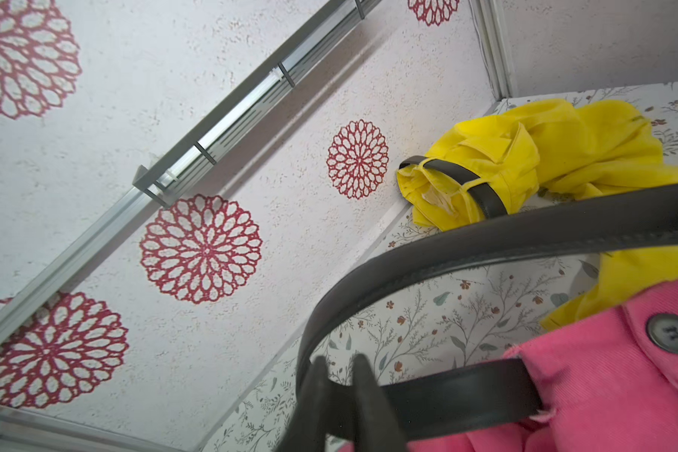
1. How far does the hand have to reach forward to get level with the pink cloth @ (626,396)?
about 2.8 centimetres
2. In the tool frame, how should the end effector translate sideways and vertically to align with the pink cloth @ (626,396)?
right 16.8 centimetres; down 6.5 centimetres
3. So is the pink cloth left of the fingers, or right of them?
right
